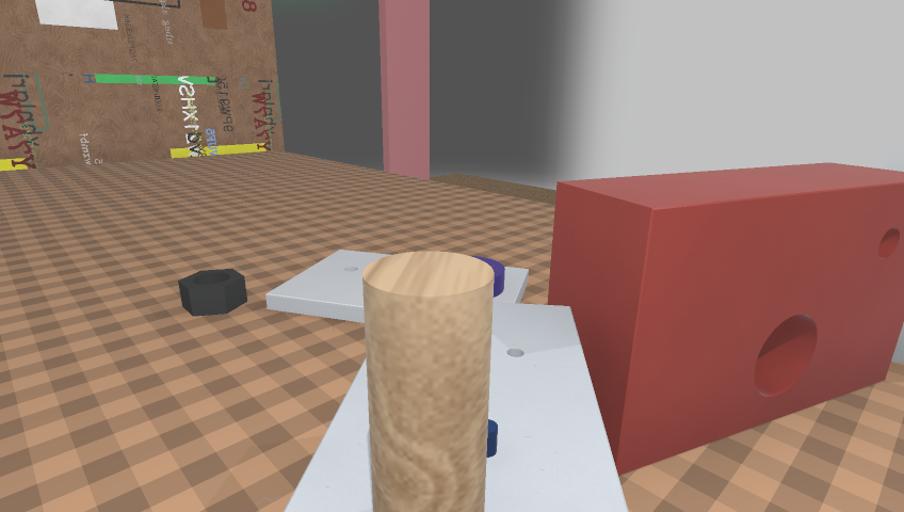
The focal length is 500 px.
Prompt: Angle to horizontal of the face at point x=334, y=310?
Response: 90 degrees

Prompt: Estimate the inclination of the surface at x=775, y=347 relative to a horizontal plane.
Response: 68 degrees

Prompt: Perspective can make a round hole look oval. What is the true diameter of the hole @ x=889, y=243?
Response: 1.3 centimeters

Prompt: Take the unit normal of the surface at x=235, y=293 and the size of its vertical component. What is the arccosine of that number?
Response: 90 degrees

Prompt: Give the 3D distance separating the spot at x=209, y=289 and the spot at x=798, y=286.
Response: 28.7 centimeters

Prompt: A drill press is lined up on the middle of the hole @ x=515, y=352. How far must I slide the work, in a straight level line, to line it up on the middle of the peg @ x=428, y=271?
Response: 6.7 centimeters

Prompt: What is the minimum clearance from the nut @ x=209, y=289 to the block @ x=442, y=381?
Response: 15.0 centimeters

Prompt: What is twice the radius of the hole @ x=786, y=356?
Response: 3.5 centimeters

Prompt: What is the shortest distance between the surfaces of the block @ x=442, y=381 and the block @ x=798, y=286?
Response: 0.5 centimeters

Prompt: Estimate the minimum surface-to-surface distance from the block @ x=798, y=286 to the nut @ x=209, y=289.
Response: 19.0 centimeters

